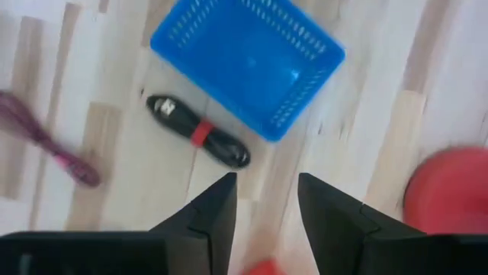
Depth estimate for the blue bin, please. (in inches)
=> 11.3 inches
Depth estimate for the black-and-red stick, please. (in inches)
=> 10.6 inches
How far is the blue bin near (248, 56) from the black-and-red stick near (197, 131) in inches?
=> 4.1 inches
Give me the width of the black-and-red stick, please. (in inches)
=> 1.2 inches
